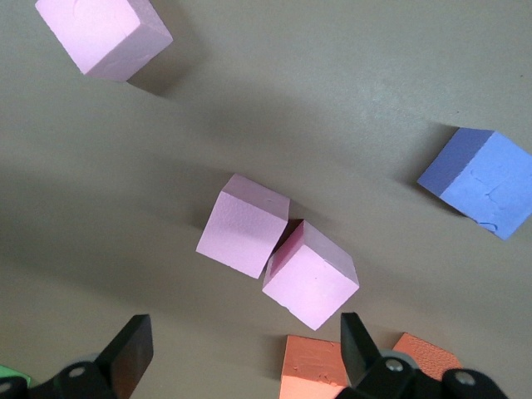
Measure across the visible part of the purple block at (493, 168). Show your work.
Physical span ≈ 5.9 cm
Edge pixels: (462, 214), (512, 142)
Span in pixels = sqrt((512 - 462)^2 + (214 - 142)^2) = 88 px
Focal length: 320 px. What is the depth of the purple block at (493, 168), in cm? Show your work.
Depth = focal length * physical span / span in pixels = 320 * 5.9 / 88 = 21.5 cm
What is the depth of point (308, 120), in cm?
29.3
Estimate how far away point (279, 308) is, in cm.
35.2
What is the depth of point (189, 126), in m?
0.31
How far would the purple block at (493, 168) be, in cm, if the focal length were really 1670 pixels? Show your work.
Depth = focal length * physical span / span in pixels = 1670 * 5.9 / 88 = 112.0 cm
